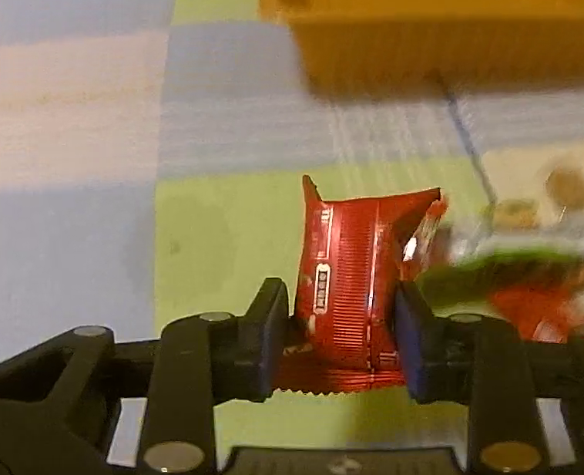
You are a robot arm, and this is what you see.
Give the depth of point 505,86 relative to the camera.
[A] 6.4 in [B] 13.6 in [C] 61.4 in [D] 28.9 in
B
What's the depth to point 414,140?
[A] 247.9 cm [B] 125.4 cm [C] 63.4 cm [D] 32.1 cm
D
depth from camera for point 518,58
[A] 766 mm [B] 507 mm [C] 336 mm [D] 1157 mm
C
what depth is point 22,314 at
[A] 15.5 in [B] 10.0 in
B
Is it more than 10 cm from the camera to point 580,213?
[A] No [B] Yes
B
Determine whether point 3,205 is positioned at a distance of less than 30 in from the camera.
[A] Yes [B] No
A
